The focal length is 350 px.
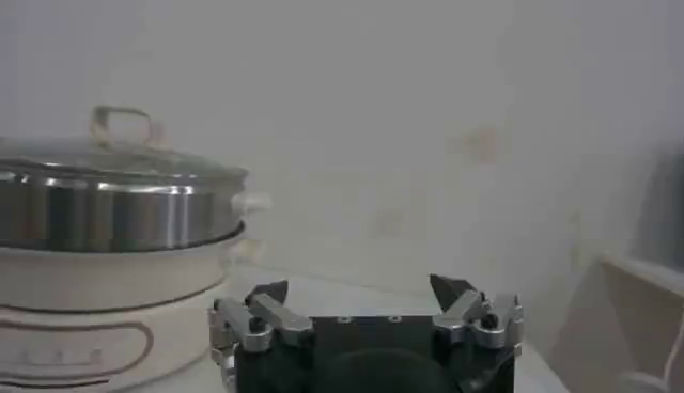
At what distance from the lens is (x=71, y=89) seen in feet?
2.44

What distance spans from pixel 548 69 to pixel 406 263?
46.1 cm

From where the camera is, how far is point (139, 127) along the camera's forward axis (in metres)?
0.74

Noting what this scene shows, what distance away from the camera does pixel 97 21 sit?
2.374ft

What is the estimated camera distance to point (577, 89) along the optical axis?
65.2 centimetres

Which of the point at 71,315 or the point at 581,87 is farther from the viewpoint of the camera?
the point at 581,87

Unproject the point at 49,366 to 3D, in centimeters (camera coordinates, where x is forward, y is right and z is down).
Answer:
(31.1, -26.6, 14.9)

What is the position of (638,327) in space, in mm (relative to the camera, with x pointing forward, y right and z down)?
(622, 531, 227)

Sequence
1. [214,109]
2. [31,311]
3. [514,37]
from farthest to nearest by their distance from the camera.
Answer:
1. [214,109]
2. [514,37]
3. [31,311]

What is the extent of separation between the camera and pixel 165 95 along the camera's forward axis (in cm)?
72.9

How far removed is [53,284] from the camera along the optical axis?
0.985ft

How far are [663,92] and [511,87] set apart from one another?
0.28 m

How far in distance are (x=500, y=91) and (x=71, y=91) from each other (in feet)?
2.93

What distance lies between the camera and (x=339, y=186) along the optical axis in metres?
0.71

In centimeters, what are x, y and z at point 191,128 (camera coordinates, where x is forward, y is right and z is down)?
(73.2, -32.2, -15.4)

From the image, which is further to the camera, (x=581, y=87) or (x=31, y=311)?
(x=581, y=87)

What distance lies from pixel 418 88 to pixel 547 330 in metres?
0.56

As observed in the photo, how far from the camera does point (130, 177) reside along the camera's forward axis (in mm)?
309

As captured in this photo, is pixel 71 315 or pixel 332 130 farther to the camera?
pixel 332 130

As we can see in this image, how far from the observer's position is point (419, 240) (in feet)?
2.33

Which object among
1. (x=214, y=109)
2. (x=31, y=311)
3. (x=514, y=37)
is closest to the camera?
(x=31, y=311)

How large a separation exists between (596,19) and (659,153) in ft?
0.92

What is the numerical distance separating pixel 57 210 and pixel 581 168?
2.628 ft
